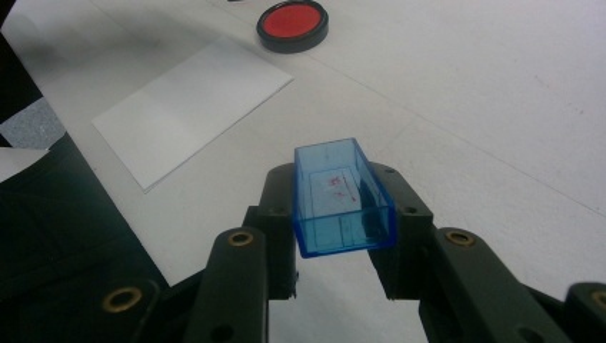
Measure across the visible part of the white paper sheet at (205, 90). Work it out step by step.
Real size ≈ 14.7 cm
Edge pixels: (118, 157), (252, 54)
Size in pixels = √((252 − 118)² + (157 − 54)²) = 169 px
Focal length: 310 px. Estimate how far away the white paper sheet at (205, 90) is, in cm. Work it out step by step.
Depth = focal length × real size ÷ size in pixels = 310 × 14.7 ÷ 169 = 27.0 cm
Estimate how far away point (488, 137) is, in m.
0.211
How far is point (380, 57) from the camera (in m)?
0.268
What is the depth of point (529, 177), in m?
0.191
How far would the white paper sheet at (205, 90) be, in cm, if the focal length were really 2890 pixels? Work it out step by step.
Depth = focal length × real size ÷ size in pixels = 2890 × 14.7 ÷ 169 = 251.4 cm
